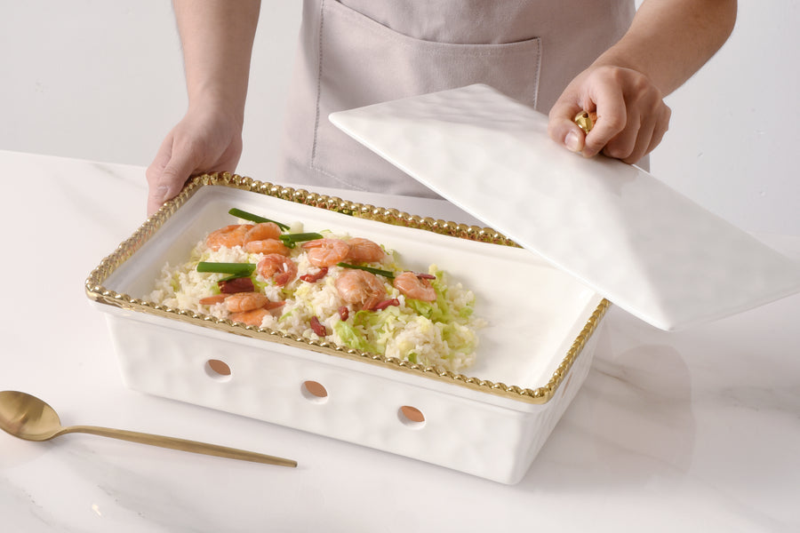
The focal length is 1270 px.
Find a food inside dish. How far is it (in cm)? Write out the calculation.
Position in the image: (324, 291)
Edges: (164, 265), (479, 326)
Size in pixels = sqrt((479 - 164)^2 + (326 - 265)^2) = 321 px
Actual size: about 24.2 cm
Depth = focal length * actual size / size in pixels = 1270 * 24.2 / 321 = 95.7 cm
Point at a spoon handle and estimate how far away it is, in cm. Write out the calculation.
Position in the image: (178, 445)
Edges: (62, 429), (295, 463)
Size in pixels = sqrt((295 - 62)^2 + (463 - 429)^2) = 235 px
Actual size: about 16.5 cm
Depth = focal length * actual size / size in pixels = 1270 * 16.5 / 235 = 89.2 cm
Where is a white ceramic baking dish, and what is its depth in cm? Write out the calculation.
Position in the image: (346, 377)
Edges: (86, 288), (584, 377)
Size in pixels = sqrt((584 - 86)^2 + (377 - 288)^2) = 506 px
Actual size: about 36.2 cm
Depth = focal length * actual size / size in pixels = 1270 * 36.2 / 506 = 90.9 cm
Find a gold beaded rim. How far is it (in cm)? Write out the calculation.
Position in the image: (306, 343)
Edges: (121, 243), (587, 339)
Size in pixels = sqrt((587 - 121)^2 + (339 - 243)^2) = 476 px
Actual size: about 34.4 cm
Depth = focal length * actual size / size in pixels = 1270 * 34.4 / 476 = 91.8 cm
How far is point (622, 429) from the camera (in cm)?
93.9
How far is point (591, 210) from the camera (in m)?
0.836
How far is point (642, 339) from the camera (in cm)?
103.1
